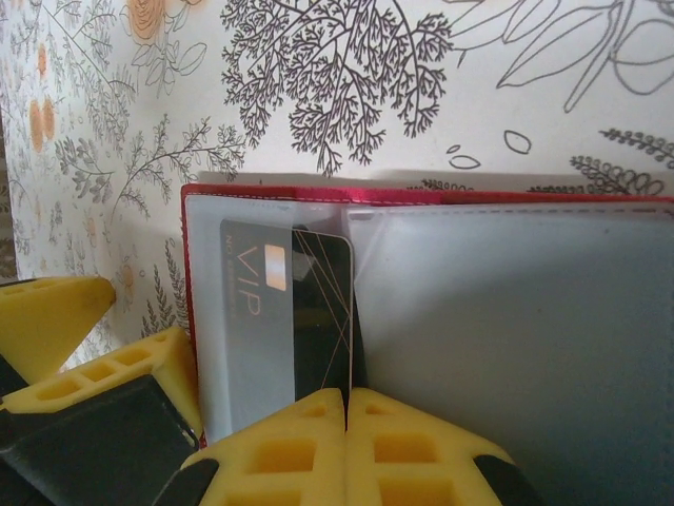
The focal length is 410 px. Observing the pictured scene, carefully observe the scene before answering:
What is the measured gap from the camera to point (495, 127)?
0.073 meters

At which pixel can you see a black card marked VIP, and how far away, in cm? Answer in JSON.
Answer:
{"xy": [276, 316], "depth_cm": 11.3}

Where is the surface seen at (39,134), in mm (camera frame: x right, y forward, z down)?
(-227, 307, -89)

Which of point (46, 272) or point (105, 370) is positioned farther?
point (46, 272)

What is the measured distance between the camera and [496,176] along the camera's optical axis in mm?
74

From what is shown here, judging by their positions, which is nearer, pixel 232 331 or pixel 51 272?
pixel 232 331

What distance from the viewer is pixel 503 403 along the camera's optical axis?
7.4 centimetres

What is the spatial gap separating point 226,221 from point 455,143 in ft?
0.247

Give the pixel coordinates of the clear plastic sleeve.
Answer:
(506, 316)

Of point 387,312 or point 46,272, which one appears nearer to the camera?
point 387,312

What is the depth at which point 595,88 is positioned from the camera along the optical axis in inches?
2.45

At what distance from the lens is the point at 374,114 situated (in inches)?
3.61

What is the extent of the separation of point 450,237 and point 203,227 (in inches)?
3.52

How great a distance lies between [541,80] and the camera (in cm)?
6.7

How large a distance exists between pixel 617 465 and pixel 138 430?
0.120 metres

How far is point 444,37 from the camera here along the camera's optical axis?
0.257ft

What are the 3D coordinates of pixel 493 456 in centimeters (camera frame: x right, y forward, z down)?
(2.4, 6.3, 3.1)

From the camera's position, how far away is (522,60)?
0.069 meters
